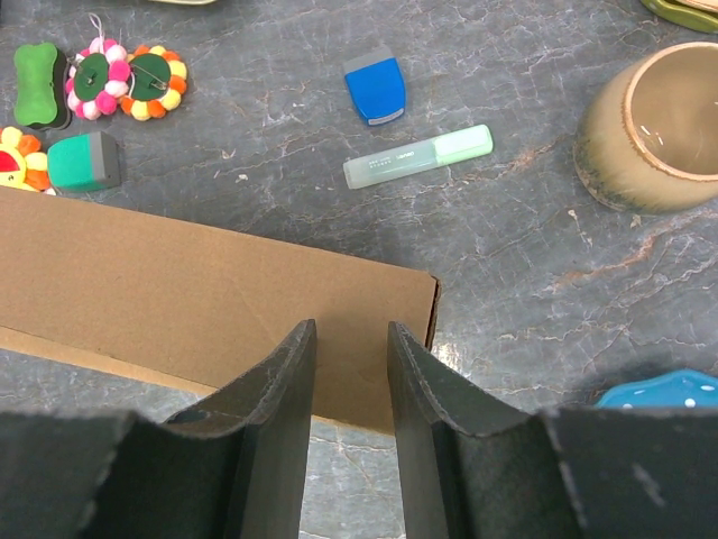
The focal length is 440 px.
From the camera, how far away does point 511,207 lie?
0.34 meters

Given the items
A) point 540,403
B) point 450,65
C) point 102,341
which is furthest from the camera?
point 450,65

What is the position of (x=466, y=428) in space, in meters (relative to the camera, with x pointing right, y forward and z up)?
(0.016, 0.064, -0.023)

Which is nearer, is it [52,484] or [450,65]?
[52,484]

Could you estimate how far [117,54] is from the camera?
359 millimetres

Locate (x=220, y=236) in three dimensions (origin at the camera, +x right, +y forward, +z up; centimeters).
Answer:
(-5.3, 17.0, 1.3)

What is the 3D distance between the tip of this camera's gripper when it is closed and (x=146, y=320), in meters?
0.07

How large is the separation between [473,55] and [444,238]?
155 mm

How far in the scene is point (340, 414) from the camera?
141 millimetres

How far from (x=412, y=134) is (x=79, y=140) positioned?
10.85 inches

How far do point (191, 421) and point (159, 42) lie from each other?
416 mm

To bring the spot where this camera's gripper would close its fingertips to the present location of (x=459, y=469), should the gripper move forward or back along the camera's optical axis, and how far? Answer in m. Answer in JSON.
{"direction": "back", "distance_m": 0.097}

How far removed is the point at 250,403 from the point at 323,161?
30.3 centimetres

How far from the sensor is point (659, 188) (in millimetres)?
261

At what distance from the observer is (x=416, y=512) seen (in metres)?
0.09

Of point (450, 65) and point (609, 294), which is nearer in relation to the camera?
point (609, 294)

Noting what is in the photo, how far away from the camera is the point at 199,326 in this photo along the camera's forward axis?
5.94 inches

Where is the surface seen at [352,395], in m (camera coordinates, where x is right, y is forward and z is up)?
(-0.001, 0.143, -0.041)

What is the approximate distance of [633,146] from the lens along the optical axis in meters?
0.26

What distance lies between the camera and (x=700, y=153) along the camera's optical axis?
300 mm

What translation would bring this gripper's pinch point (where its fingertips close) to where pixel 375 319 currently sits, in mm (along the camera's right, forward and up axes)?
(8, 6, 3)

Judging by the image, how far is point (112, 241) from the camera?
6.58 inches

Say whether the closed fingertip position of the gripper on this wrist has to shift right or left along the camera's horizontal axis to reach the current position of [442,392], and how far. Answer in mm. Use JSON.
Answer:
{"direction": "right", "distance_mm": 19}

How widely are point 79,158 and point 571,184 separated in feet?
1.31

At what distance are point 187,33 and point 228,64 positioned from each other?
5.0 cm

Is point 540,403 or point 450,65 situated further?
point 450,65

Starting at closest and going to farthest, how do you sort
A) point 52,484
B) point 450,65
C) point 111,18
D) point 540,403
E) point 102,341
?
point 52,484
point 102,341
point 540,403
point 450,65
point 111,18
